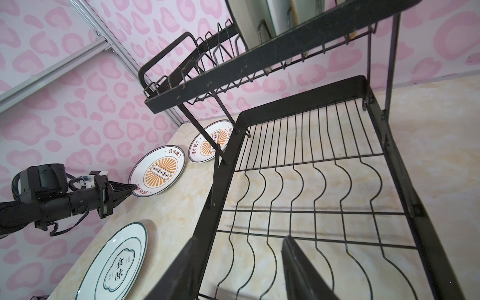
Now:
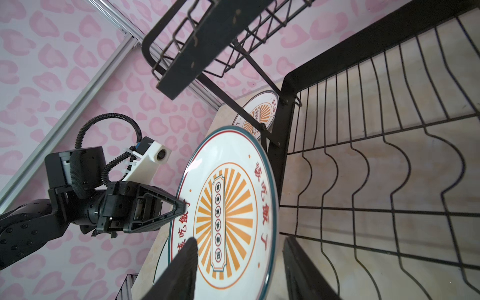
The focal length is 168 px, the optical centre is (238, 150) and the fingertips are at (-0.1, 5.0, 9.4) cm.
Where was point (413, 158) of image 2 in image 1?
[306, 180]
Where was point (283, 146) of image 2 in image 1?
[232, 164]
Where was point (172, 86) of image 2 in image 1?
[158, 106]
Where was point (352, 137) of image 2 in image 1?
[277, 164]
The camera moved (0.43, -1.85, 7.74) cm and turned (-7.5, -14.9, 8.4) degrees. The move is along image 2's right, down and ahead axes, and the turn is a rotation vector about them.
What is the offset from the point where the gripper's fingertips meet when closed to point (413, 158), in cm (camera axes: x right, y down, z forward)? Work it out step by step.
Match in image 1: (306, 180)
Lens distortion: small
Corrected for the turn = (306, 180) rotated by (7.5, 14.9, -8.4) degrees = (366, 145)
Disparity in x = 366 − 413 = -47 px
Pixels from centre = 366 − 238 = 128 px
Depth = (focal length × move right − pixels from centre × move ahead) ÷ disparity = (168 × 0.43 − 128 × 7.74) ÷ (-47) = (72.24 − 990.72) ÷ (-47) = -918.48 ÷ (-47) = 19.5 cm
Right of the camera ≈ 20.4 cm
Down from the camera ≈ 0.8 cm
Offset = (right, down, depth) − fingertips = (20.4, 0.8, 19.5) − (-0.1, 5.0, 9.4) = (20.5, -4.2, 10.1) cm
Would closing now pinch that exact spot? no
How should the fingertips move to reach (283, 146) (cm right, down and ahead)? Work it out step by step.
Match in image 1: (232, 164)
Lens distortion: small
Corrected for the turn = (232, 164) rotated by (7.5, 14.9, -8.4) degrees = (277, 139)
Disparity in y = 139 − 146 = -7 px, too small to triangulate
Estimated depth ≈ 30.0 cm
Right of the camera = (x − centre x) × depth ÷ focal length = (283 − 238) × 30.0 ÷ 168 = 8.0 cm
Down from the camera = (y − centre y) × depth ÷ focal length = (146 − 150) × 30.0 ÷ 168 = -0.7 cm
Offset = (right, down, depth) − fingertips = (8.0, -0.7, 30.0) − (-0.1, 5.0, 9.4) = (8.1, -5.7, 20.6) cm
Would closing now pinch that exact spot? no
